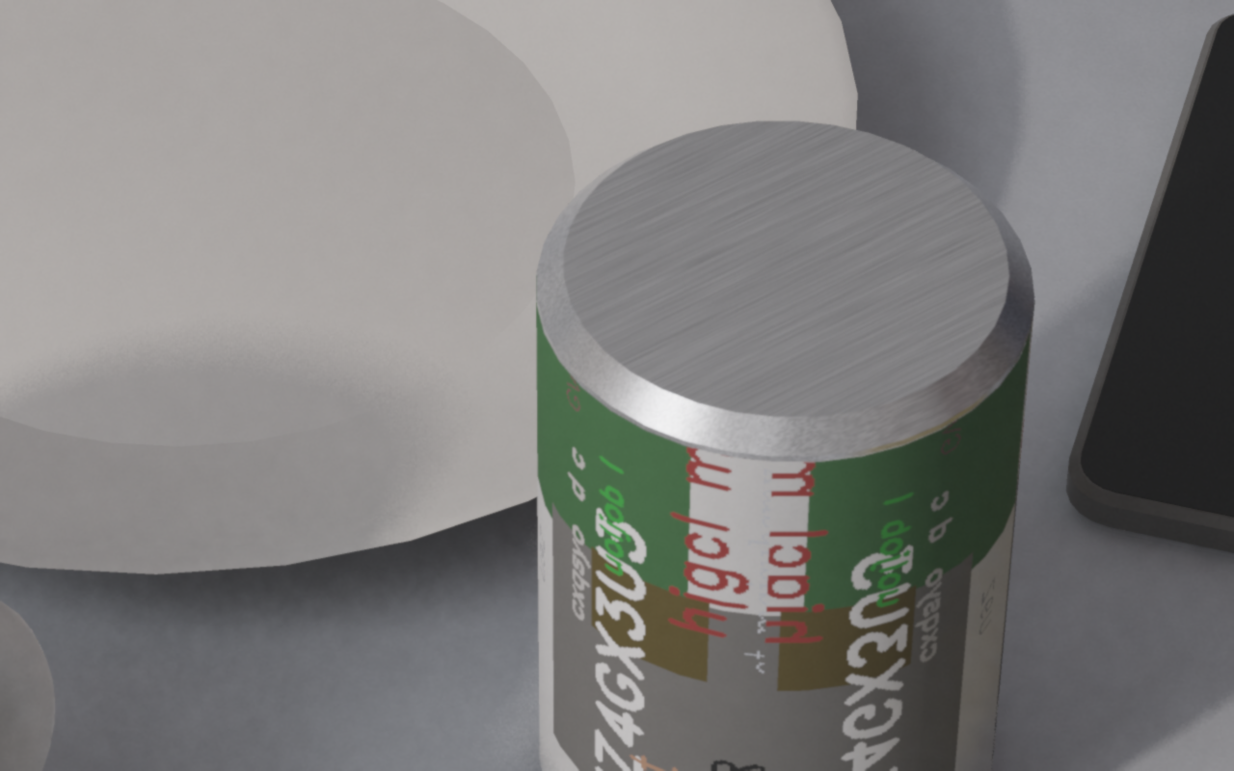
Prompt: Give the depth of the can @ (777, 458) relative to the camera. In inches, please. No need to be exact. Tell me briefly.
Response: 26 inches.

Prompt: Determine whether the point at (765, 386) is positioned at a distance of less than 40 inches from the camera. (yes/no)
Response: yes

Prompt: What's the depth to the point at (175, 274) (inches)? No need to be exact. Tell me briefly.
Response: About 33 inches from the camera.

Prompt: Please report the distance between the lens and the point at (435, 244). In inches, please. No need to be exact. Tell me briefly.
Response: Roughly 33 inches from the viewpoint.

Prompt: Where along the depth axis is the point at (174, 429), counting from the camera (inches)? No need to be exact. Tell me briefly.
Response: 32 inches.

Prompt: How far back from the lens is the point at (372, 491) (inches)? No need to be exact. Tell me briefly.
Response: It's roughly 31 inches from the lens.

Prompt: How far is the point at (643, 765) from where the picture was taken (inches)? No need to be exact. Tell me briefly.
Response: 28 inches, roughly.

